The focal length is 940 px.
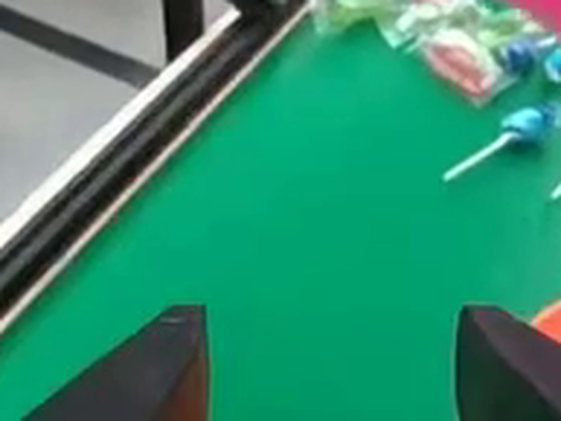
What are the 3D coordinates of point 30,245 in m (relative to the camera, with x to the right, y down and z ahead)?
(-0.138, 0.019, 0.515)

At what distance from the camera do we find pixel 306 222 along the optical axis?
537 millimetres

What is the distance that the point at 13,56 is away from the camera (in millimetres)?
2031

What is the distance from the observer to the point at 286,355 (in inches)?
18.82

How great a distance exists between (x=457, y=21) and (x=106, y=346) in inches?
13.07

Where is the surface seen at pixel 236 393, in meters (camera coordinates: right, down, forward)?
(-0.022, 0.090, 0.464)

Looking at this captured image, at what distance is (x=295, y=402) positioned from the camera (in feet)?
1.509

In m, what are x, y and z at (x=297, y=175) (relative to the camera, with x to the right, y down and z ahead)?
(0.010, -0.021, 0.562)

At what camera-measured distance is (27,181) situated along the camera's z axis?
1.774m

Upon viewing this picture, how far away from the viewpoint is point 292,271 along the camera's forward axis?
514mm

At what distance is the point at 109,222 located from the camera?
53.6 centimetres

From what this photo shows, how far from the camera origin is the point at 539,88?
2.007 feet

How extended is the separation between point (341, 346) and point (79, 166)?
0.190 metres

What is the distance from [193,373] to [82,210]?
1.497 feet

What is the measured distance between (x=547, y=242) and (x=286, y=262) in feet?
0.479

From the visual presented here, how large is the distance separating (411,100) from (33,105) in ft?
4.775

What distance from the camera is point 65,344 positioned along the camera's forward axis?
48.2 cm

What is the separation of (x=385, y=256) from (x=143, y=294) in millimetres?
133
